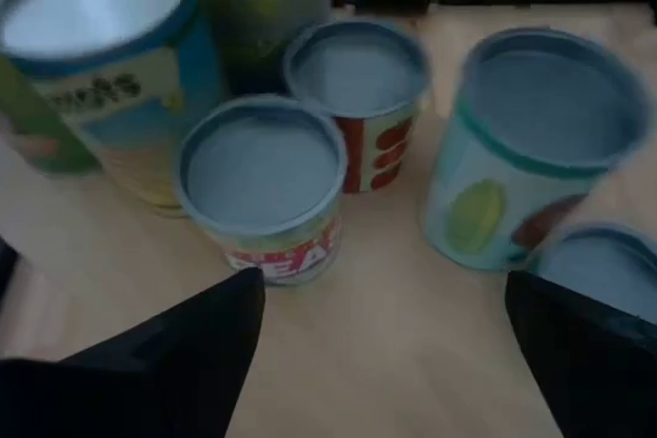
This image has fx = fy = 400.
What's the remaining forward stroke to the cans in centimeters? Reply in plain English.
Still 3.7 cm.
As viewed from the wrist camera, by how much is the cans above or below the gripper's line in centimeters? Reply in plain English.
The cans is 2.2 cm up.
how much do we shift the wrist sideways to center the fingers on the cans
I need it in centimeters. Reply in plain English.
It's 4.5 cm to the left.
